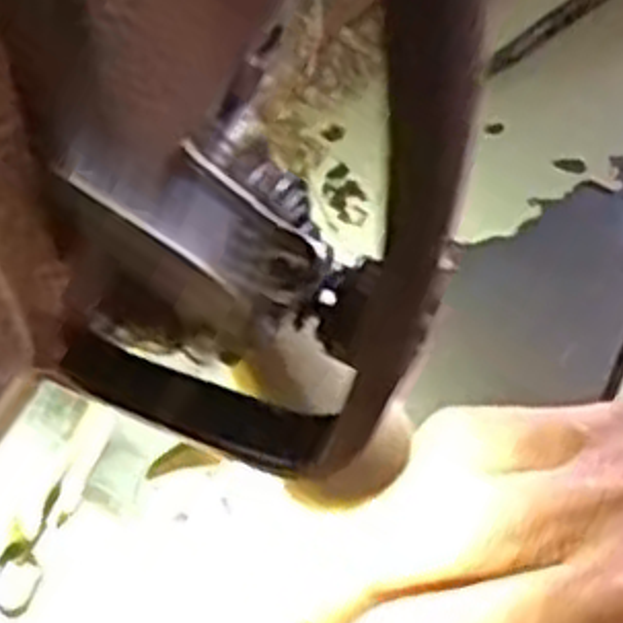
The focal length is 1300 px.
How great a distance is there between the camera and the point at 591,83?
0.328m

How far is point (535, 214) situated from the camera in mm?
308

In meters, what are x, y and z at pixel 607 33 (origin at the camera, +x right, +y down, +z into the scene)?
(0.076, -0.072, 0.333)

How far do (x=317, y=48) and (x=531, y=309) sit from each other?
0.090 metres

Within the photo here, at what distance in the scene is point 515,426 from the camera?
0.760ft

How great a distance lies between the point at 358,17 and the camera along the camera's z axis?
13.33 inches

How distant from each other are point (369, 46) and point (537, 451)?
0.145 m

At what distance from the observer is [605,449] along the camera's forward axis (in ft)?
0.721

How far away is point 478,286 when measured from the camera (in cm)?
30.1

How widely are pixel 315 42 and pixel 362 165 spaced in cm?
4.1

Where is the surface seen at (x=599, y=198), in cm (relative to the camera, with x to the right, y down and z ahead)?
(6.9, -2.7, 31.2)

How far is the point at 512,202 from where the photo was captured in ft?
1.013

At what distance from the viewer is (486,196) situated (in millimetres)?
309

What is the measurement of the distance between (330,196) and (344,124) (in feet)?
0.074

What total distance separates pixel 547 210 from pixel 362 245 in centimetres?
4.5

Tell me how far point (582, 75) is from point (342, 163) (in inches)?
2.66

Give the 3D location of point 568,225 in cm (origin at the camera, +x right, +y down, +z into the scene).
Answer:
(6.1, -2.1, 30.8)

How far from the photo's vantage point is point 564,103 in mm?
323
